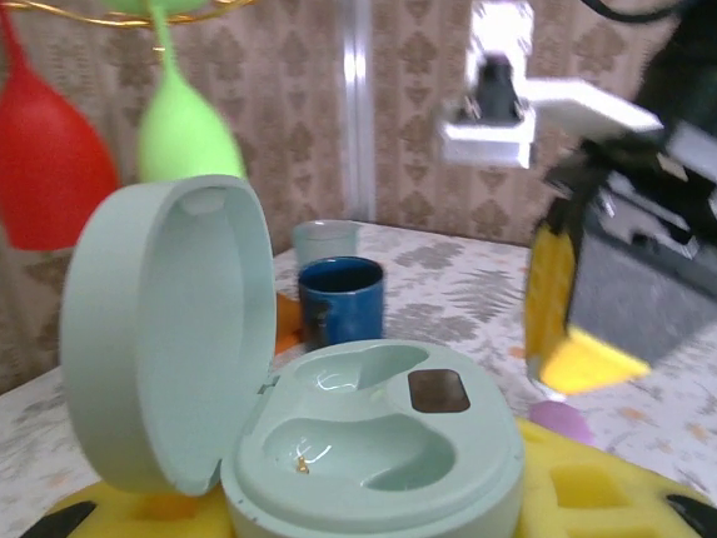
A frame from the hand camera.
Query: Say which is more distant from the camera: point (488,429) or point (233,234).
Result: Point (233,234)
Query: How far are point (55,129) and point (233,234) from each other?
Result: 305 millimeters
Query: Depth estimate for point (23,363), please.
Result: 490 millimeters
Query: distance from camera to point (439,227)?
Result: 905 millimeters
